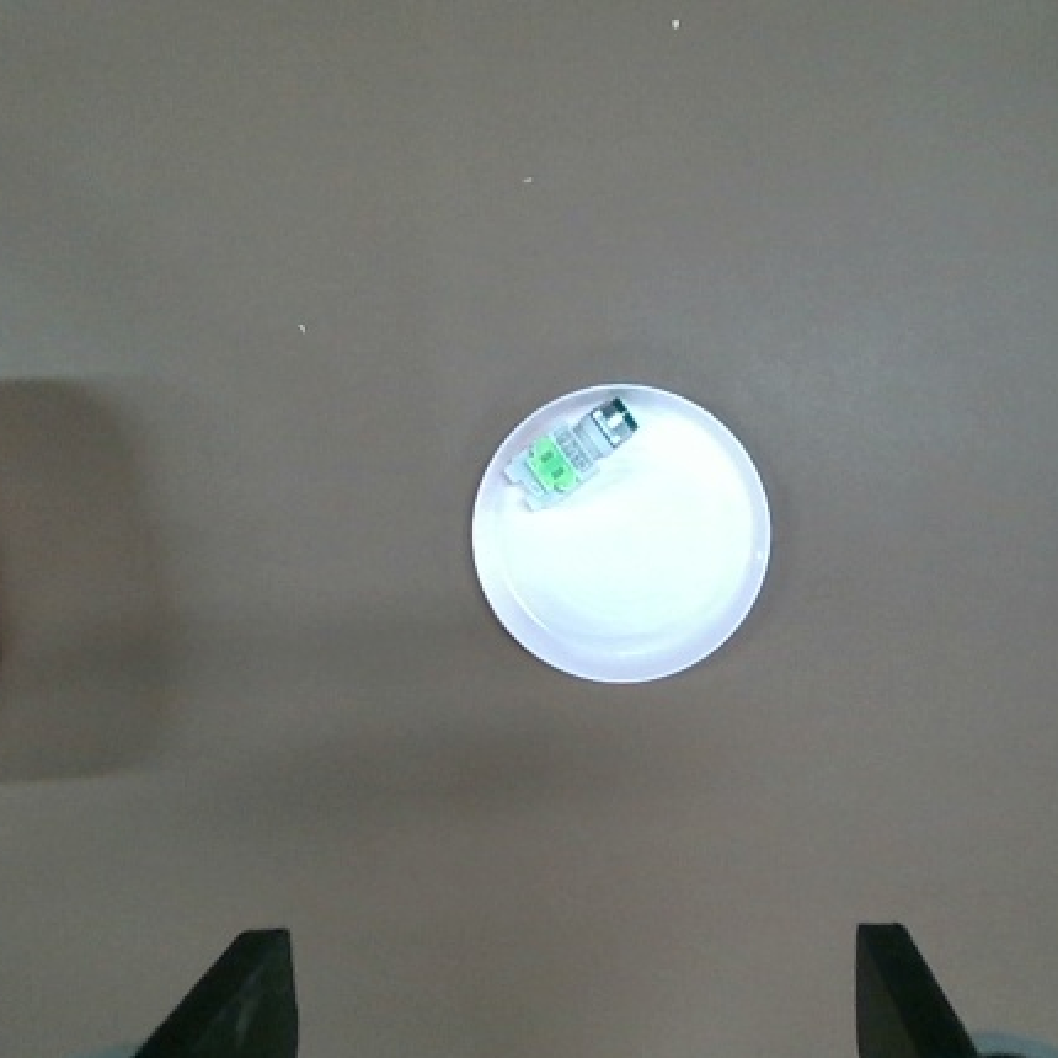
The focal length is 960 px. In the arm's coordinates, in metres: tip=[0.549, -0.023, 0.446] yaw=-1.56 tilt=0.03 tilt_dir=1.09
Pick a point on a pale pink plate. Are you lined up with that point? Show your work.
Pale pink plate: at (648, 591)
Going straight down, the gripper lands at: (632, 616)
Gap right in the image ≈ 0.010 m
Gap up in the image ≈ 0.016 m
Image right, in the arm's axes = (cos(yaw), sin(yaw)) = (cos(-1.56), sin(-1.56)) = (0.011, -1.000)
Image up, in the arm's axes = (-sin(yaw), cos(yaw)) = (1.000, 0.011)
Move = gap right × image right + gap up × image up = 0.010 × (0.011, -1.000) + 0.016 × (1.000, 0.011) = (0.016, -0.010) m
Target = tip + move = (0.549, -0.023) + (0.016, -0.010) = (0.565, -0.033) m
Distance to move = √(0.016² + (-0.010)²) = 0.019 m
Lined up (within 0.02 m)? 0.019 < 0.02, so yes
